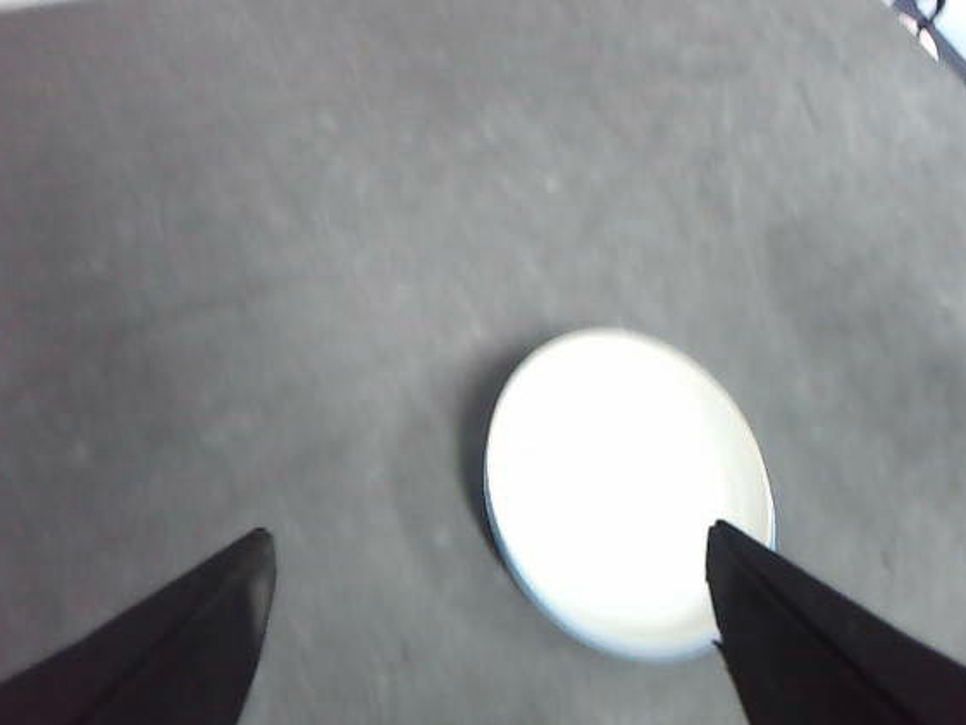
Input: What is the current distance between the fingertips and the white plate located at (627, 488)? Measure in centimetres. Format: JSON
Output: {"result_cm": 41.2}
